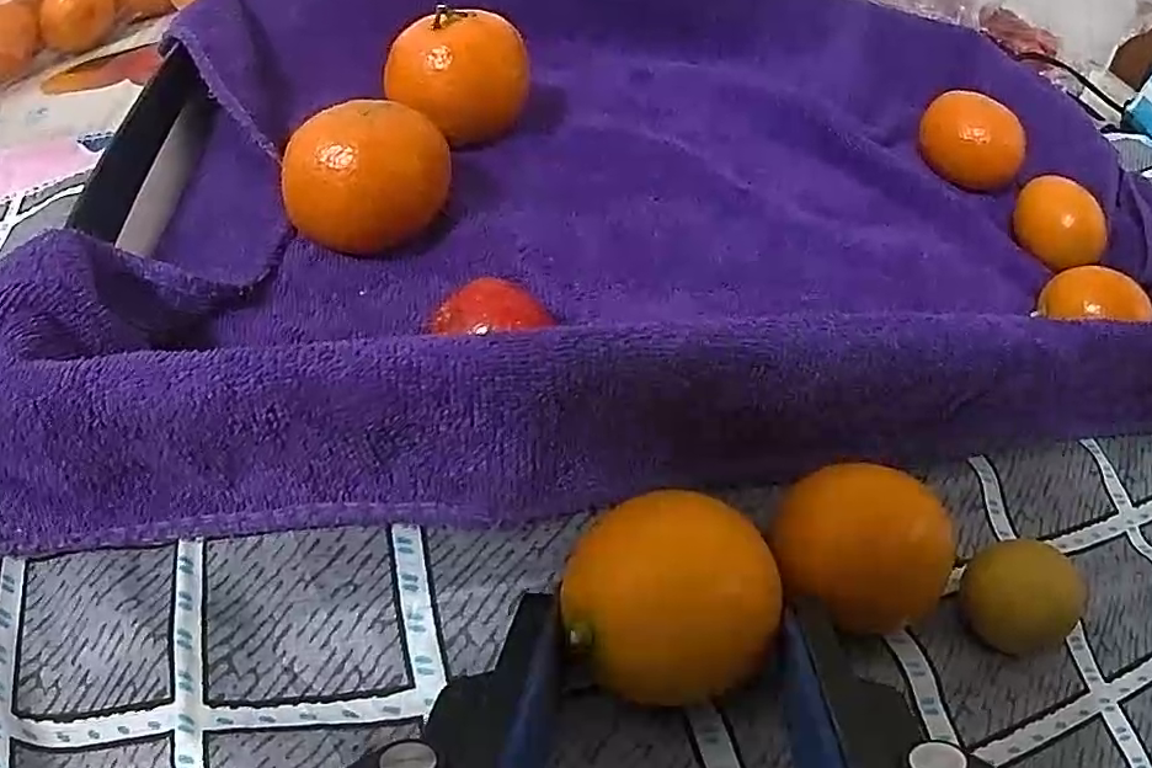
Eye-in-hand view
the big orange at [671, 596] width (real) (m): 0.032
